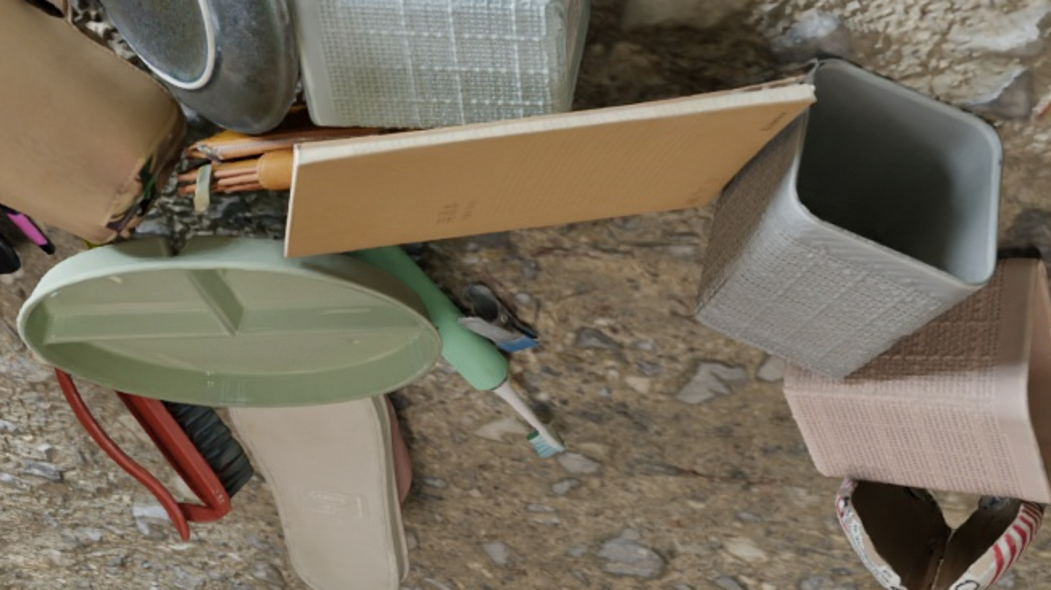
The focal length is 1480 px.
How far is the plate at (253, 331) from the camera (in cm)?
80.9
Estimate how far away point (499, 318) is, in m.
0.841
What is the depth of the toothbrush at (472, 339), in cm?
86.8
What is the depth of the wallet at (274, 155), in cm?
70.5
